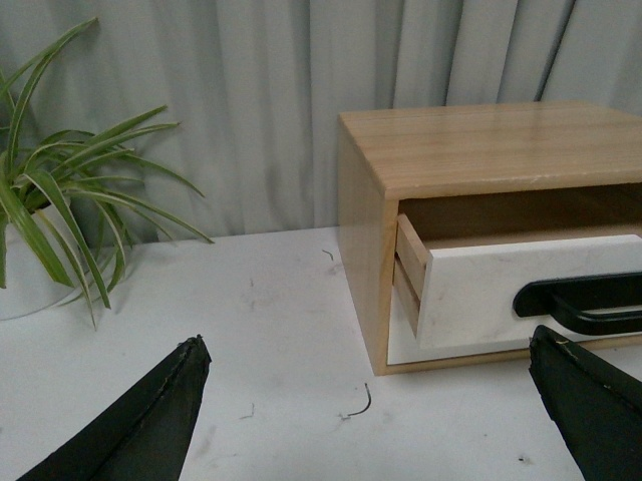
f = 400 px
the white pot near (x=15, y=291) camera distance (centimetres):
47.0
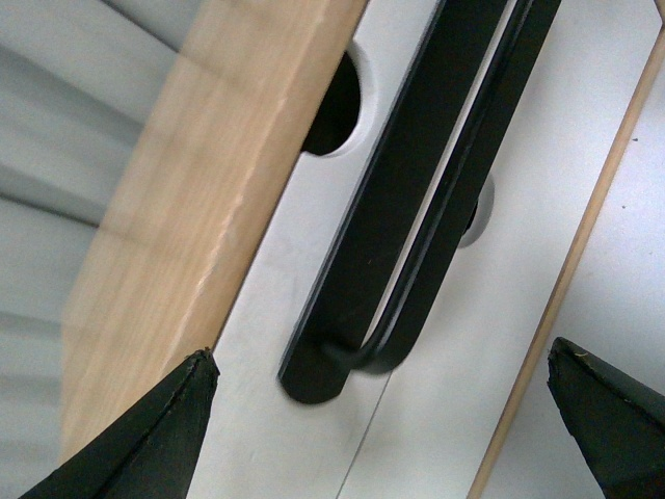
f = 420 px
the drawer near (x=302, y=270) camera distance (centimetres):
13.7
